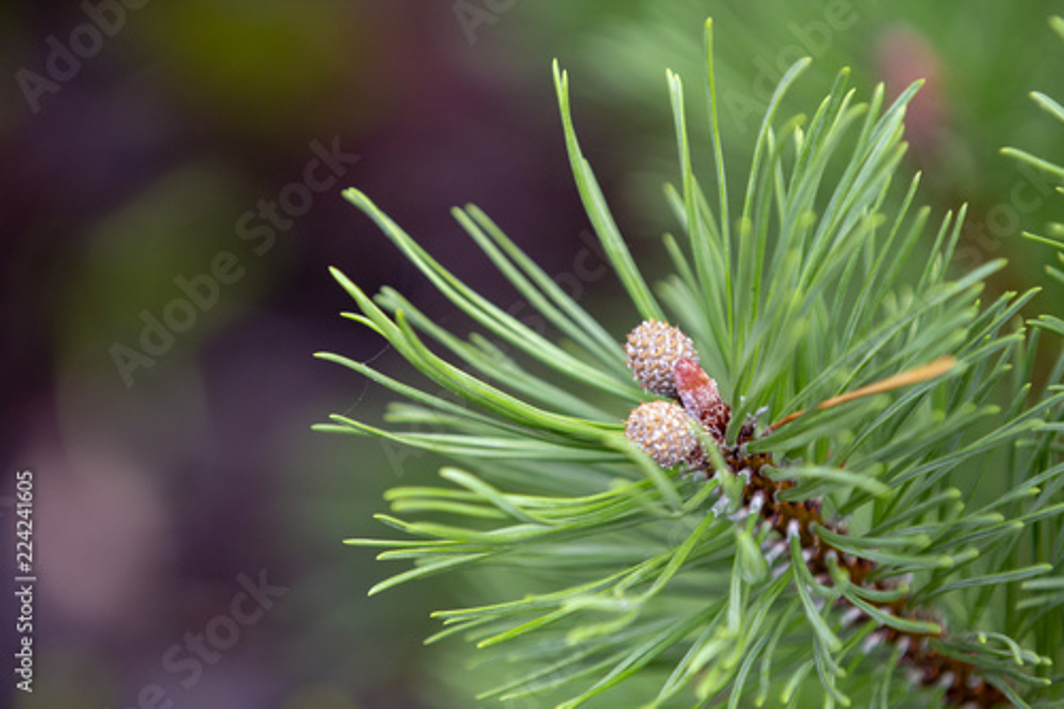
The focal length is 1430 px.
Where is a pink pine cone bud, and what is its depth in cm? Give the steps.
Position in the image: (701, 397)
Endpoints: (679, 360), (722, 439)
Span in pixels = √((722 - 679)² + (439 - 360)²) = 90 px
Actual span ≈ 1.1 cm
Depth = focal length · actual span / span in pixels = 1430 · 1.1 / 90 = 17.5 cm
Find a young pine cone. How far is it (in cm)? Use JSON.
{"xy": [662, 433], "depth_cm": 17.0}
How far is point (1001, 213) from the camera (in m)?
0.25
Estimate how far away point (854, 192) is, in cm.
16.1
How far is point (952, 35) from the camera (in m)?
0.26
